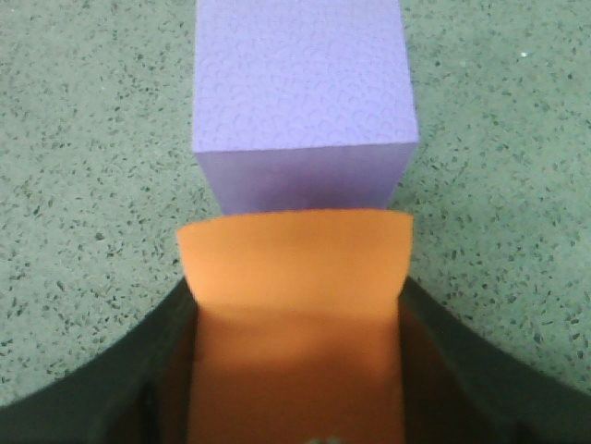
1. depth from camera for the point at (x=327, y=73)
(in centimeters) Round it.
13
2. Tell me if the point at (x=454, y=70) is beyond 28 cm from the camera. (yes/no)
no
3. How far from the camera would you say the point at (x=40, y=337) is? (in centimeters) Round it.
16
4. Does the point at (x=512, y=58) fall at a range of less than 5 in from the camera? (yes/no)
no
